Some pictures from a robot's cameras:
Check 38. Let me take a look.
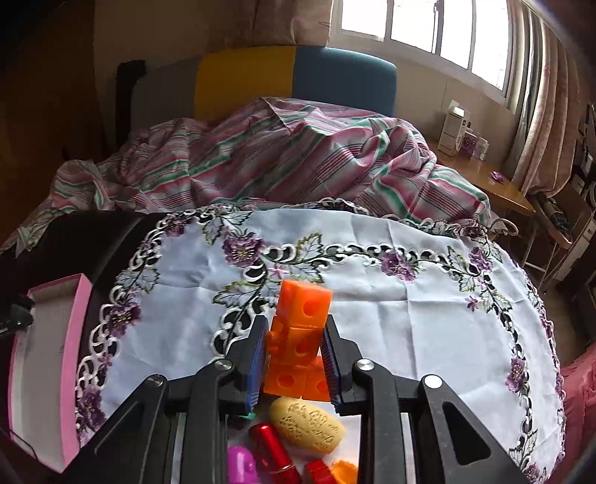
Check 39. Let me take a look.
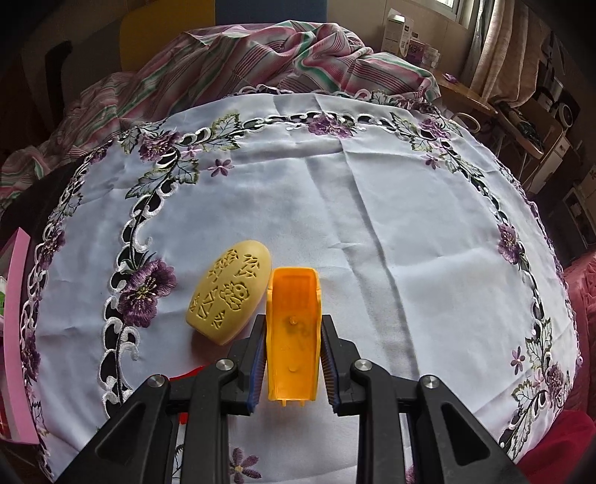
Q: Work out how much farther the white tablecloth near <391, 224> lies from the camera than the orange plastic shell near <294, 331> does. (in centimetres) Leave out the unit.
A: 7.7
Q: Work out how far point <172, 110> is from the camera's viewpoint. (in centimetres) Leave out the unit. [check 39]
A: 38.4
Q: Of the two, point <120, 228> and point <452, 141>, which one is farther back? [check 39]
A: point <452, 141>
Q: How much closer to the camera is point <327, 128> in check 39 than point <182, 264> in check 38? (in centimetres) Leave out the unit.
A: 4.5
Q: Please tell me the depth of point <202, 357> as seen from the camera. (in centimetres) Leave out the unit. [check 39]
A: 13.6
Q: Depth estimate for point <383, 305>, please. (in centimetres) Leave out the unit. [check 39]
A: 15.7
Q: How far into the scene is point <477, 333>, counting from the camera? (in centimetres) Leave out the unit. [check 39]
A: 14.3
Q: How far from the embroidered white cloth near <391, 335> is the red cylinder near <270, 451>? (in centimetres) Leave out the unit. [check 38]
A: 18.8
